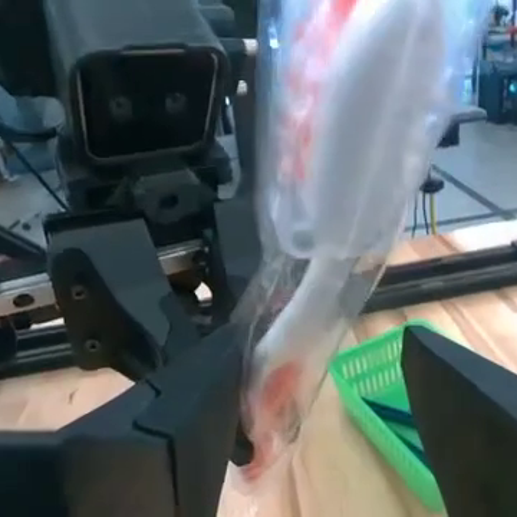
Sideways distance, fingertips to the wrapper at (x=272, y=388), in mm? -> left: 15
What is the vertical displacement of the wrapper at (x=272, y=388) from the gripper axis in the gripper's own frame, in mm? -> down: 10
